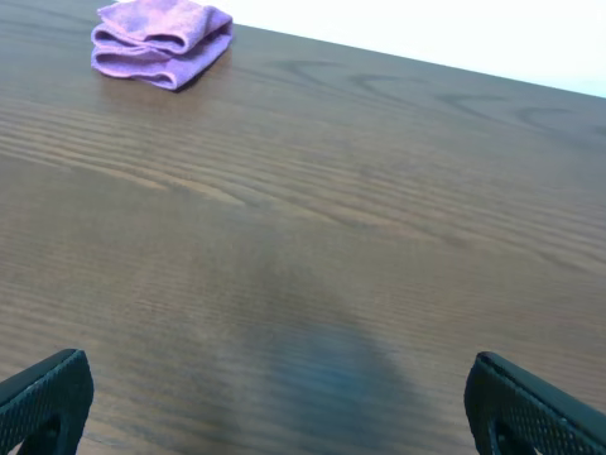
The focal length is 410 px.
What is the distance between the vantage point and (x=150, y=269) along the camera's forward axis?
26.3 centimetres

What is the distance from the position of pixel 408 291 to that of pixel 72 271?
0.225 metres

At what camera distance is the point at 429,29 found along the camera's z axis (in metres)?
0.566

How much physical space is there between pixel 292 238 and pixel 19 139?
9.48 inches

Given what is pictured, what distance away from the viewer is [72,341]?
0.221 meters

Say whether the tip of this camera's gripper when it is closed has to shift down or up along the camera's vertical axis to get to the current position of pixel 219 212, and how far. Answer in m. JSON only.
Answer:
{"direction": "up", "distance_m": 0.045}

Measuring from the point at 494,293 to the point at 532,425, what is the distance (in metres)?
0.251

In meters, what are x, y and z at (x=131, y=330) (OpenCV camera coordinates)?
(-0.100, 0.060, 0.232)

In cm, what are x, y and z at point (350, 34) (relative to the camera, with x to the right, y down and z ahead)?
(6.5, -26.8, 57.5)

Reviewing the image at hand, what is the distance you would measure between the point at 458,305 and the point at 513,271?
0.066 meters

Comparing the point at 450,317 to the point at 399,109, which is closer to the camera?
the point at 450,317

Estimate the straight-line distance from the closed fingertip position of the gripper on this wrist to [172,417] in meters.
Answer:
0.141

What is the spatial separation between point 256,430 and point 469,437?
117 mm

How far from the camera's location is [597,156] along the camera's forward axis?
47.8 centimetres

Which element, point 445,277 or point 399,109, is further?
point 399,109

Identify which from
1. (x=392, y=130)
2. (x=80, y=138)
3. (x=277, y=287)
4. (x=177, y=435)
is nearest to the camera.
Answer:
(x=177, y=435)

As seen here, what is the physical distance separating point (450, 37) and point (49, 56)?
1.642 feet

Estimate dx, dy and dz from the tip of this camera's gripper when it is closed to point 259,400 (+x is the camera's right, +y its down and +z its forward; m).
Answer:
(-0.017, 0.060, 0.126)

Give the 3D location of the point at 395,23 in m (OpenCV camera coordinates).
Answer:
(0.125, -0.277, 0.563)

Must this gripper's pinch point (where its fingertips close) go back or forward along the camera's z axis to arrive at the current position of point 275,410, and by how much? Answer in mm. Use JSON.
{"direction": "forward", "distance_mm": 124}

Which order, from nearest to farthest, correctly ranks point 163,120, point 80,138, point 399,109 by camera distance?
1. point 80,138
2. point 163,120
3. point 399,109

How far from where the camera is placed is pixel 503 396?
8.4 cm

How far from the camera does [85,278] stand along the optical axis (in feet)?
0.817

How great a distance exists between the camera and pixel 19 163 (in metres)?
0.305

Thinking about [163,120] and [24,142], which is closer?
[24,142]

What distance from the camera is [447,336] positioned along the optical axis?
0.896ft

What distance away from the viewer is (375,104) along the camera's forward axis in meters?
0.469
